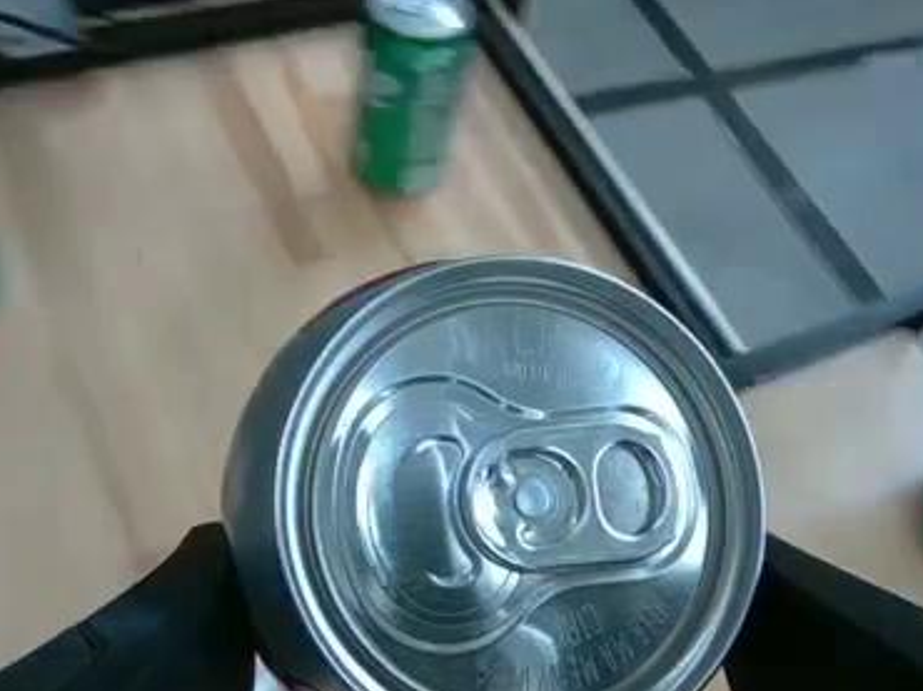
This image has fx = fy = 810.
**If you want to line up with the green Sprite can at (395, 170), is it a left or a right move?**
left

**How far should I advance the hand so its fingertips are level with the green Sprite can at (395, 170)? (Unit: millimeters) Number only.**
445

